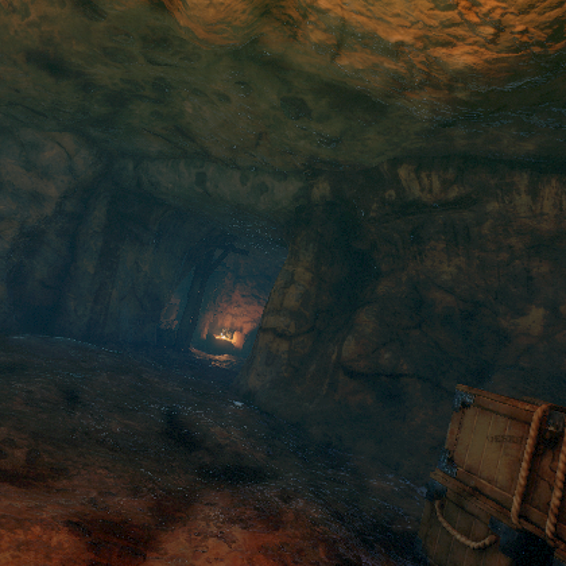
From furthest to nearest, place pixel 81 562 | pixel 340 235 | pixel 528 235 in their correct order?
pixel 340 235 → pixel 528 235 → pixel 81 562

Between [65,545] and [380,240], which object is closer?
[65,545]

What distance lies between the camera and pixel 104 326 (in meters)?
11.8

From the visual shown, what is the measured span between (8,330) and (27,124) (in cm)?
484

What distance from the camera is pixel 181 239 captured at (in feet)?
47.5

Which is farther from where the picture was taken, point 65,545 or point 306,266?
point 306,266

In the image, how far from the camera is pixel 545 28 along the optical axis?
352cm

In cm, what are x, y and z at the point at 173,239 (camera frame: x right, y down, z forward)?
(-376, -148, 1431)

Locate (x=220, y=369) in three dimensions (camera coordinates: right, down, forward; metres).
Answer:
(-1.92, 2.61, 12.73)

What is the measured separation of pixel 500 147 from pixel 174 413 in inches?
250

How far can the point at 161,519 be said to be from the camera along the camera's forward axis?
347 cm

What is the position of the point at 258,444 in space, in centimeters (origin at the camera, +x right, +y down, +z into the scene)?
(-39, 238, 630)

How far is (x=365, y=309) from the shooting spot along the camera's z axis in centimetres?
905

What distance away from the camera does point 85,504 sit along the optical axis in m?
3.25

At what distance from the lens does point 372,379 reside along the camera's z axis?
8.68 meters

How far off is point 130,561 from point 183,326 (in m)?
12.9

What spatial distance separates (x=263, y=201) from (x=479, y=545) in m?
8.03

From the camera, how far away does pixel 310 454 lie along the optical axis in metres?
6.86

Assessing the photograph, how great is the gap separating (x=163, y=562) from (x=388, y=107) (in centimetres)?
578

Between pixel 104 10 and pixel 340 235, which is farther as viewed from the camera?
pixel 340 235

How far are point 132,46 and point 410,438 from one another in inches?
295

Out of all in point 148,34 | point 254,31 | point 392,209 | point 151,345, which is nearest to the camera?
point 254,31

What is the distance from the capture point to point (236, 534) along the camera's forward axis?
11.0 feet
